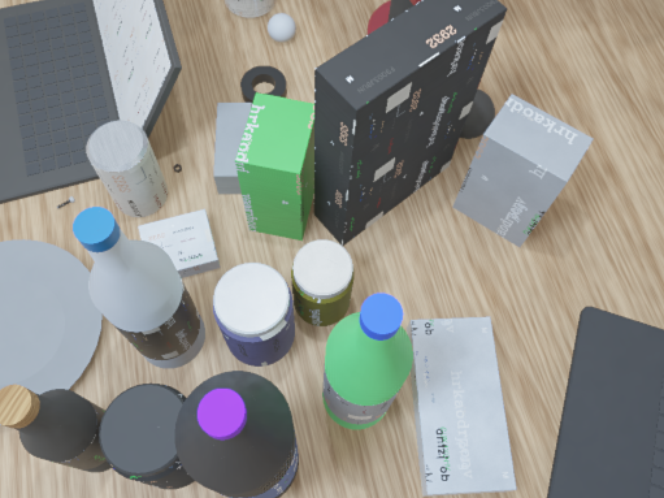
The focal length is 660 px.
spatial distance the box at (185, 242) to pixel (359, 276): 21.1 centimetres
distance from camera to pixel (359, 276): 79.9 centimetres
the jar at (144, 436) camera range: 58.2 centimetres
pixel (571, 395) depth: 73.8 centimetres
